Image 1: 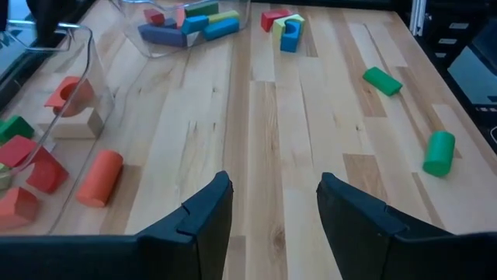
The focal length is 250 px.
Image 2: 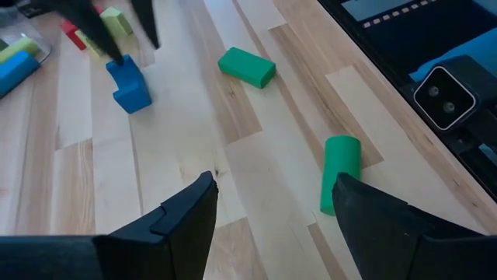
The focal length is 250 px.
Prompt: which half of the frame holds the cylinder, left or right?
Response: right

